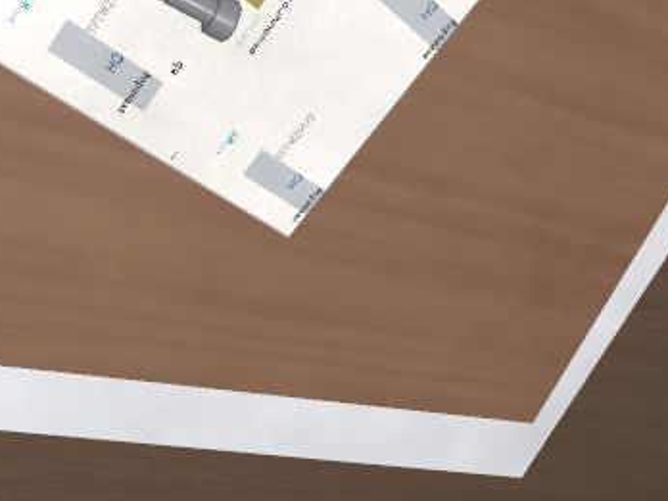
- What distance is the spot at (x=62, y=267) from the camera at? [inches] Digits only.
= 8.7
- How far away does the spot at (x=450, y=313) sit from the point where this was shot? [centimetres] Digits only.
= 27.4
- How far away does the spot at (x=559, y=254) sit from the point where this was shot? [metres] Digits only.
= 0.276
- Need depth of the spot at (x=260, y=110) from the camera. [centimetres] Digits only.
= 19.0
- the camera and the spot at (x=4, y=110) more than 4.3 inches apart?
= Yes.
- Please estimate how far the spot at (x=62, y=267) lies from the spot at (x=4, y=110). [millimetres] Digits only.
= 47
